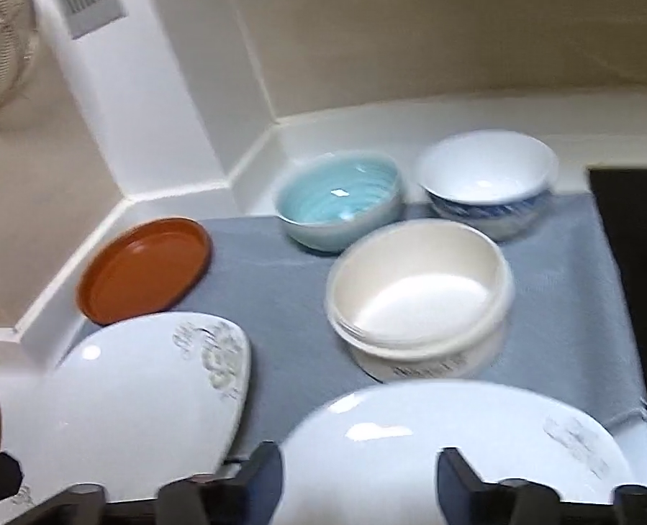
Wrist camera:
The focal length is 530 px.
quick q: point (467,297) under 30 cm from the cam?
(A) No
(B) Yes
(A) No
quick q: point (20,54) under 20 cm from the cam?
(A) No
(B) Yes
(A) No
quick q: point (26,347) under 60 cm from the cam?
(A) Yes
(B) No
(A) Yes
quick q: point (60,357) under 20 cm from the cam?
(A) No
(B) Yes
(A) No
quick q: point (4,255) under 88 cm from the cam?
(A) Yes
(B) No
(A) Yes
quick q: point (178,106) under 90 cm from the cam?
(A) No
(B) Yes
(B) Yes
